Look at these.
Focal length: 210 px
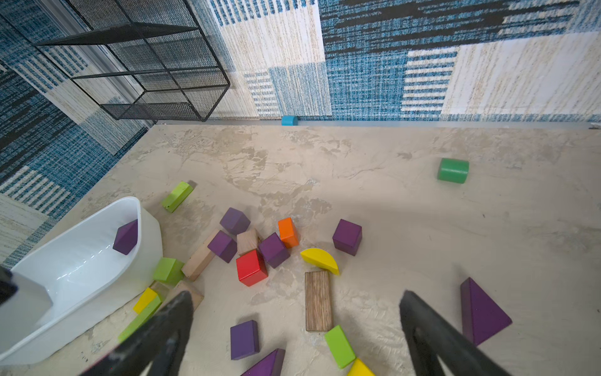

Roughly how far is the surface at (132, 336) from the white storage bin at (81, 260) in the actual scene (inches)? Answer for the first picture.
19.2

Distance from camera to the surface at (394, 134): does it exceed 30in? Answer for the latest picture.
no

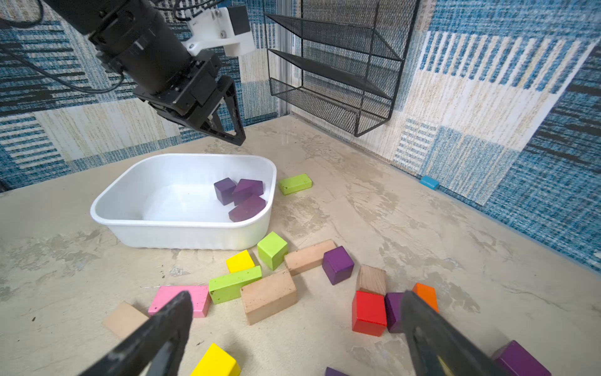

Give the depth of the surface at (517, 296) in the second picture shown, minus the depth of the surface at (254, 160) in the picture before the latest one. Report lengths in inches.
-7.0

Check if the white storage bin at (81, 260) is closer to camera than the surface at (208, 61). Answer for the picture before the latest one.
yes

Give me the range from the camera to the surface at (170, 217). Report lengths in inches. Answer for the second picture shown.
14.2

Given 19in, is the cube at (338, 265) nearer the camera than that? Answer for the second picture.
yes

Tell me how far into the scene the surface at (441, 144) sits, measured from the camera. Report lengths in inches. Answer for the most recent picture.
17.2

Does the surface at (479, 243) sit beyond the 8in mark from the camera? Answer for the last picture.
yes

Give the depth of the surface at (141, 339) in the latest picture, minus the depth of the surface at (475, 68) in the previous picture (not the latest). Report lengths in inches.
-10.3

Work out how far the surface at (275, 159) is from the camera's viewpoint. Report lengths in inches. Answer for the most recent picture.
20.3

